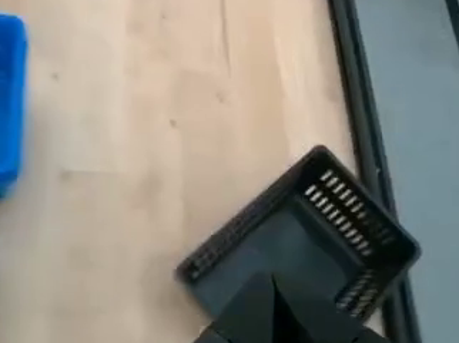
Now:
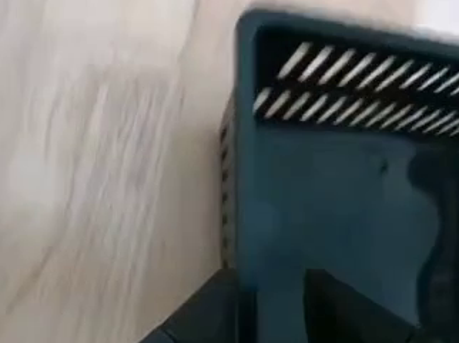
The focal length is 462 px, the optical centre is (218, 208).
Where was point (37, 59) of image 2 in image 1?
[126, 260]
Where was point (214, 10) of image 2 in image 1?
[196, 216]
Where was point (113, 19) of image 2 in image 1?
[153, 234]
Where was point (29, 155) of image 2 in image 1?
[131, 302]
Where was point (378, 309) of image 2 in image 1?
on the gripper
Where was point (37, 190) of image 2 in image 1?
[137, 316]
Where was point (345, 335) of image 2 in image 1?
on the gripper
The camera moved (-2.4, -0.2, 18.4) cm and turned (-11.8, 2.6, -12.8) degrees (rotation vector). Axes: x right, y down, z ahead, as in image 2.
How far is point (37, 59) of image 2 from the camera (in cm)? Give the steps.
In image 1: (126, 260)
Lens distortion: small
With the camera's turn undone = (126, 260) rotated by (11.8, -2.6, 12.8) degrees = (105, 141)
Disparity in y = 141 - 59 = 82 px
Pixels from centre = 141 - 208 = -67 px
Depth = (focal length * move down - pixels from centre * move ahead) / disparity = (462 * (-0.2) - (-67) * 18.4) / 82 = (-92.4 - (-1232.8)) / 82 = 1140.4 / 82 = 13.9 cm
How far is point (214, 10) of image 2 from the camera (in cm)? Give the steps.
In image 1: (196, 216)
Lens distortion: small
With the camera's turn undone = (196, 216) rotated by (11.8, -2.6, 12.8) degrees = (184, 113)
Disparity in y = 113 - 10 = 103 px
Pixels from centre = 113 - 208 = -95 px
Depth = (focal length * move down - pixels from centre * move ahead) / disparity = (462 * (-0.2) - (-95) * 18.4) / 103 = (-92.4 - (-1748)) / 103 = 1655.6 / 103 = 16.1 cm
